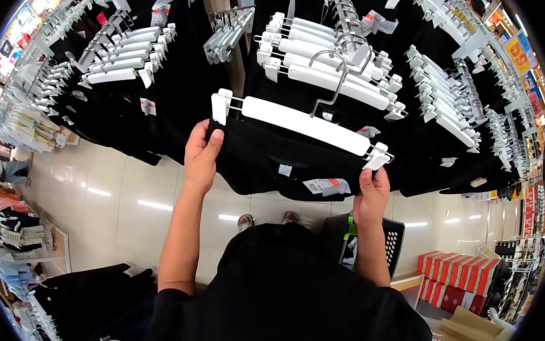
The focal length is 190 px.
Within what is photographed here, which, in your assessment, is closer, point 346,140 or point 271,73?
point 346,140

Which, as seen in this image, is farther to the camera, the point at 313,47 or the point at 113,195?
the point at 113,195

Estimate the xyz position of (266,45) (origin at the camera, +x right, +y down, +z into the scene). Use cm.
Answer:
(-1.0, -24.0, 31.4)

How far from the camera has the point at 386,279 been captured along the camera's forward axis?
1.069ft

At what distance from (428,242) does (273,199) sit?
1825 millimetres

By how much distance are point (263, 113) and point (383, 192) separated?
9.63 inches

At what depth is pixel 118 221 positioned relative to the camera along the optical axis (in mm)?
1272

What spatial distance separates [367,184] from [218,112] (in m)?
0.27

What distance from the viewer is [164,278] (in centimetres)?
28.3

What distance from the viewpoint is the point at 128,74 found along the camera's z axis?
1.015 ft

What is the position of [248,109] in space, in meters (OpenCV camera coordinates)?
(-0.036, -0.090, 0.274)

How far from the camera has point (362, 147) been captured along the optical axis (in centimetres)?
27.4

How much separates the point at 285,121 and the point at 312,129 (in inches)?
1.64

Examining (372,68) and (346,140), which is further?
(372,68)

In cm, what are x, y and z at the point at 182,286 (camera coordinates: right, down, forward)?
(-16.5, 21.5, 28.2)

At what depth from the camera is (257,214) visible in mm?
1357

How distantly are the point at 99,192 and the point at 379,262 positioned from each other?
79.49 inches

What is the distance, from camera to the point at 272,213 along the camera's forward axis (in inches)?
53.06

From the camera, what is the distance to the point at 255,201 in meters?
1.37

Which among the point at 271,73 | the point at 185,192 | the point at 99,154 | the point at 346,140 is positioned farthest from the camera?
the point at 99,154

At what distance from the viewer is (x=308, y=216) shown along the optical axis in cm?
132.9

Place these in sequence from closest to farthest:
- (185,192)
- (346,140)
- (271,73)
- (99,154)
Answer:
(346,140), (185,192), (271,73), (99,154)

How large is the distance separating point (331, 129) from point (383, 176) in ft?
0.44
